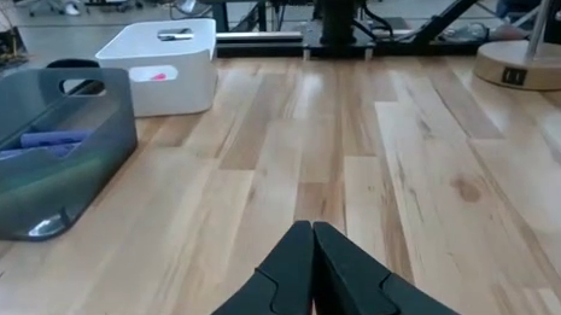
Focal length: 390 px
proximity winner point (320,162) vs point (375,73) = point (320,162)
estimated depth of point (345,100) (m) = 0.54
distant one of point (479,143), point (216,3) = point (216,3)
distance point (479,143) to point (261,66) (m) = 0.38
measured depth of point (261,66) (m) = 0.68
